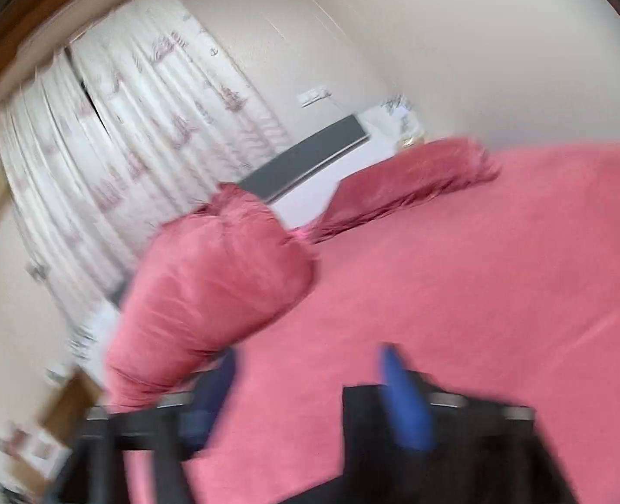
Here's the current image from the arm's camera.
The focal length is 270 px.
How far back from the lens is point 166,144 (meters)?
1.247

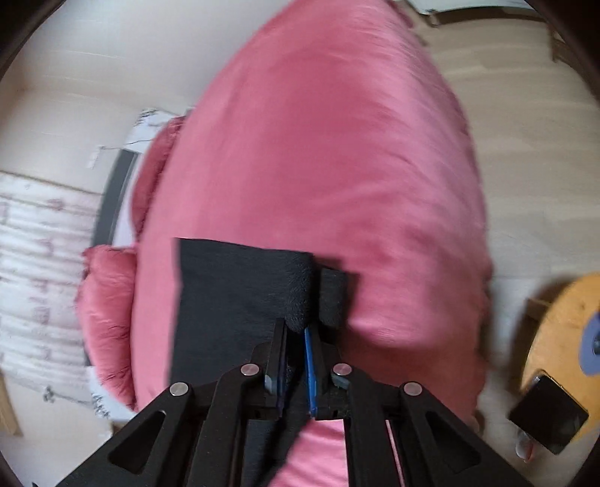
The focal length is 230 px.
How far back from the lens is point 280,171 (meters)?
0.212

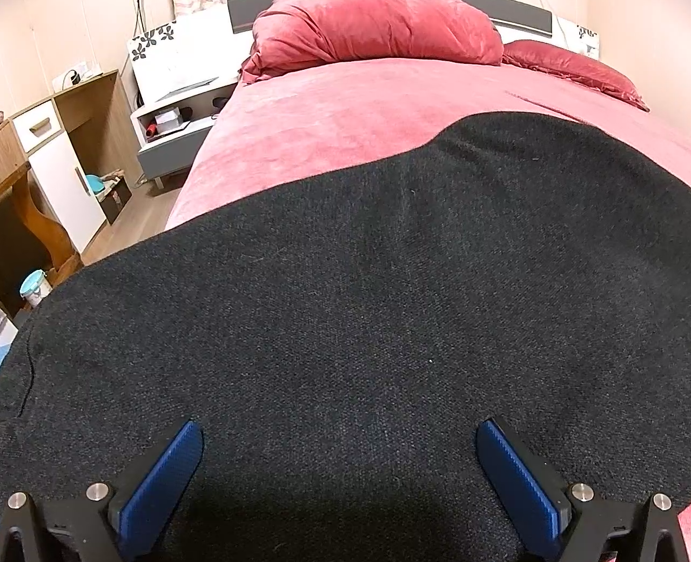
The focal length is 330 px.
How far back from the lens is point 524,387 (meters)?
0.102

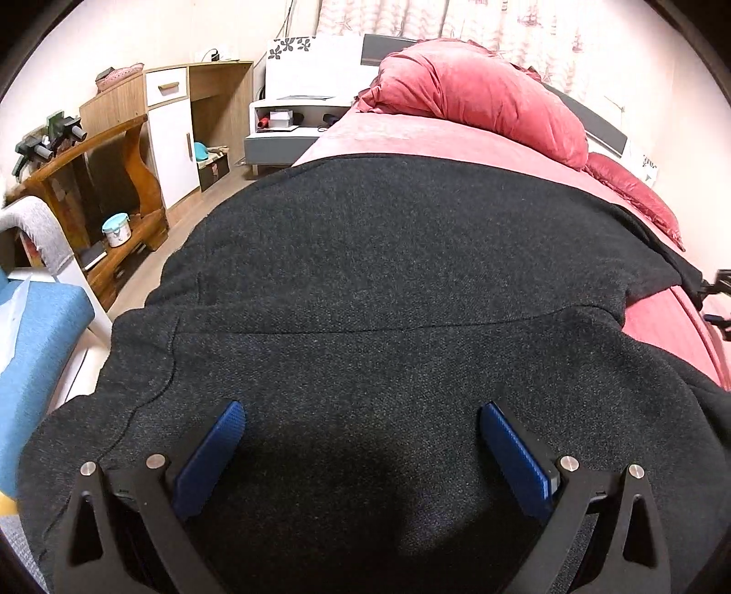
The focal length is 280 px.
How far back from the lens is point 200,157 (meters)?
1.118

